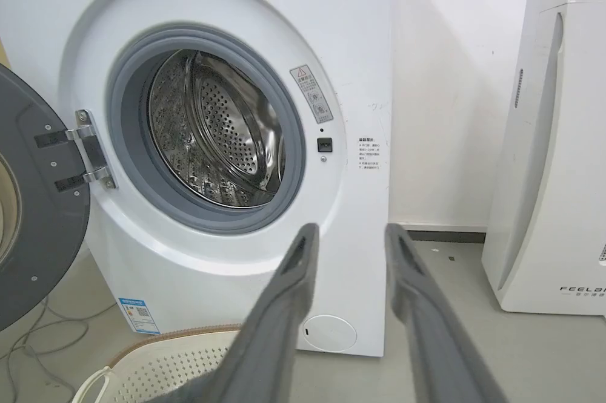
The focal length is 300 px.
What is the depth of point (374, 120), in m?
0.40
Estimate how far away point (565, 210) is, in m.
0.57
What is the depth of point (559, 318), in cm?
72.1
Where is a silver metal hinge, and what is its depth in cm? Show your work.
Position in the image: (82, 135)
Edges: (75, 116), (98, 180)
Apparent span = sqrt((98 - 75)**2 + (180 - 116)**2) = 68 px
Actual span ~ 10.9 cm
Distance = focal length * actual span / apparent span = 300 * 10.9 / 68 = 48.1 cm
